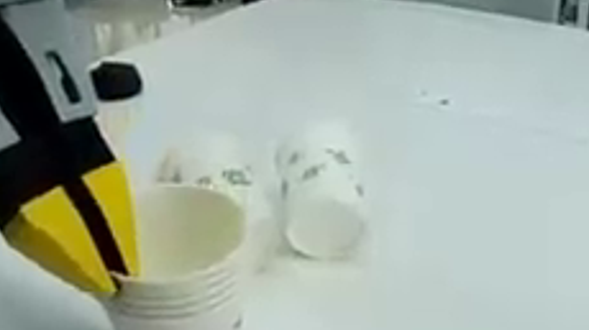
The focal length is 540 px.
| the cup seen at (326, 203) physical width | 5.2 cm |
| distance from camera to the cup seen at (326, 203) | 34.6 cm |
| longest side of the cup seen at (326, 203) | 9.9 cm |
